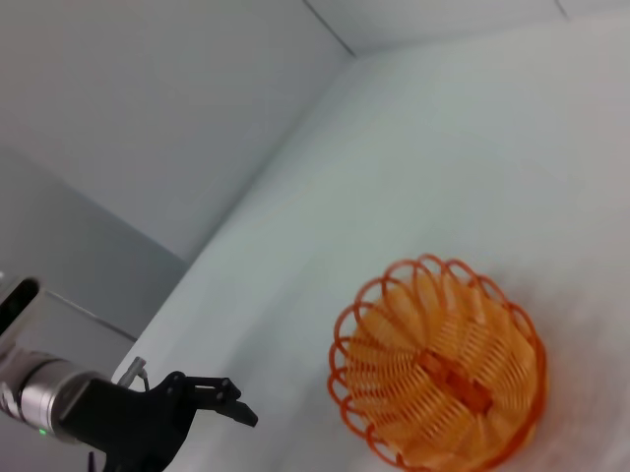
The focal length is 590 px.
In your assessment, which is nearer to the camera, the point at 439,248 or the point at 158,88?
the point at 439,248

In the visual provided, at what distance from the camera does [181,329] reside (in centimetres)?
72.7

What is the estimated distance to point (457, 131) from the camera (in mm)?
559

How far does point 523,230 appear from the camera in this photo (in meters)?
0.414

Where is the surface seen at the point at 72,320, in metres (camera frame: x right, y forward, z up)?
(-0.454, 1.098, -0.151)

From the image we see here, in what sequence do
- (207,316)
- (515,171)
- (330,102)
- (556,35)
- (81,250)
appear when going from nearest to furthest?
1. (515,171)
2. (556,35)
3. (207,316)
4. (330,102)
5. (81,250)

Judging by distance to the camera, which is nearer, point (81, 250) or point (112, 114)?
point (112, 114)

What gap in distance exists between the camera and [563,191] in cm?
41.1

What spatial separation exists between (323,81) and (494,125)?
385mm

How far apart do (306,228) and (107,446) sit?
317mm

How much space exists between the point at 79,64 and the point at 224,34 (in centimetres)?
18.4

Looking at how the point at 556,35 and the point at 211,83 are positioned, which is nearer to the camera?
the point at 556,35

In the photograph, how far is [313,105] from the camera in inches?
33.80

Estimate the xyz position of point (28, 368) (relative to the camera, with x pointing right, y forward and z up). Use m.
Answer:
(-0.221, 0.455, -0.099)

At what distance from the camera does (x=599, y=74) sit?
45.9cm

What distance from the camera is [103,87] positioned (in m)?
0.733

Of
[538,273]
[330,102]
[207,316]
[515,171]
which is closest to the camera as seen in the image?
[538,273]

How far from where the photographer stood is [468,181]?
1.627 feet

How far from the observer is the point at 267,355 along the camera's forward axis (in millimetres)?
551

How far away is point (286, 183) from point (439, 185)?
0.971 ft

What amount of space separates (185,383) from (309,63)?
0.552 m

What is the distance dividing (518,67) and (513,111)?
0.214 ft

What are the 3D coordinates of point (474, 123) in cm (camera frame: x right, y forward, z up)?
(14.0, 54.7, 10.4)
